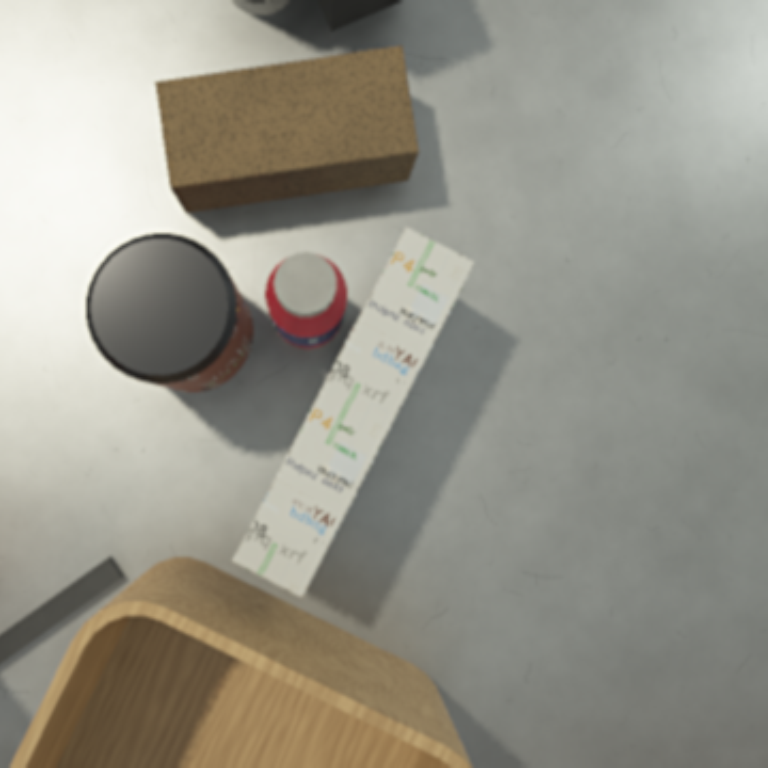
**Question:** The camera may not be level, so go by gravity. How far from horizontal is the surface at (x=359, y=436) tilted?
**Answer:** 0°

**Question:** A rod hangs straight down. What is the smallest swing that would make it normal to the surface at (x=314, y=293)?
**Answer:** 1°

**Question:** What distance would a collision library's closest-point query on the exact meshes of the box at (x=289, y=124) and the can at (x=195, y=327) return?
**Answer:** 1.5 inches

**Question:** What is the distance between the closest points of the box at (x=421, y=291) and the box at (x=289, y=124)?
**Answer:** 1.9 inches

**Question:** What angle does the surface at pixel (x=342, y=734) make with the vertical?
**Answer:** 90°

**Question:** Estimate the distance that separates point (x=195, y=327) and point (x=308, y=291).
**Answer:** 2.2 inches

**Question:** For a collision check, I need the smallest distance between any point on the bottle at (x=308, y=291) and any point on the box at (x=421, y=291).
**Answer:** 0.3 inches

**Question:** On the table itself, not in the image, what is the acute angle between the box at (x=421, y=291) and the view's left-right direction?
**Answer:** 63°

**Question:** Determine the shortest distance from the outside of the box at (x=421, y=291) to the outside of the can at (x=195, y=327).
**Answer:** 2.0 inches

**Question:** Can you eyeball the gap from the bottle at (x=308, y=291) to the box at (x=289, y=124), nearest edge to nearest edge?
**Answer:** 2.0 inches

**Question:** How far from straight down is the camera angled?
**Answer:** 5°

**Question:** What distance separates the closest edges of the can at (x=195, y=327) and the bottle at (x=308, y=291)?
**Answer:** 0.5 inches

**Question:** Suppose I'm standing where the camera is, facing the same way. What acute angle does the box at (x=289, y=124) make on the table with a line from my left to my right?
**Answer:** 9°

